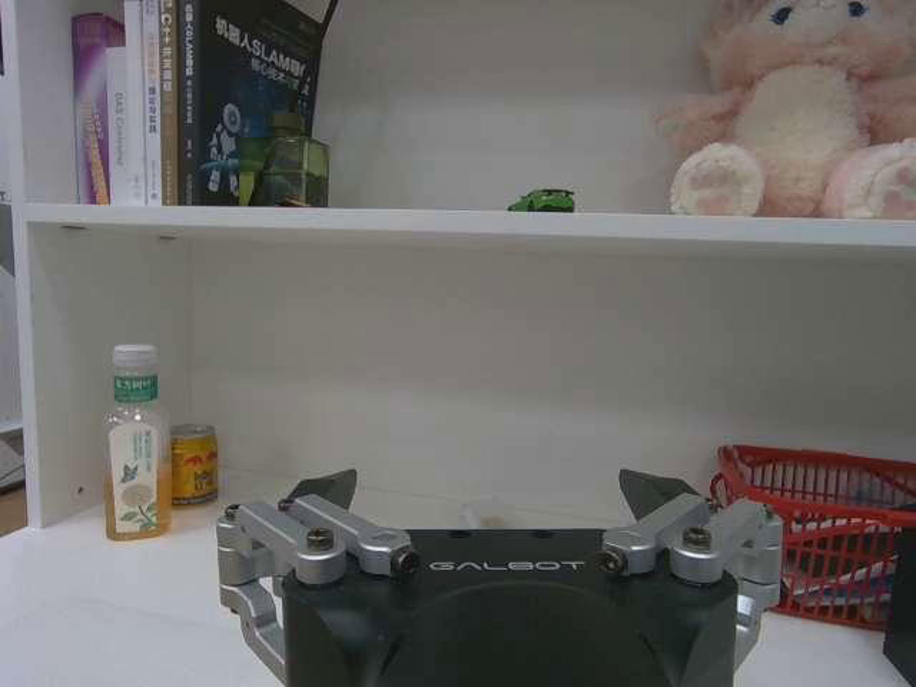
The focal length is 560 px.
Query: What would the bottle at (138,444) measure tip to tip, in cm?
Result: I'd say 20.7 centimetres.
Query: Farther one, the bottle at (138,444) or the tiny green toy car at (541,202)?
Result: Looks like the bottle.
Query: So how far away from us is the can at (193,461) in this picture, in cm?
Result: It's about 66.5 centimetres away.
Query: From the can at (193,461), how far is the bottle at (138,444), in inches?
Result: Roughly 3.7 inches.
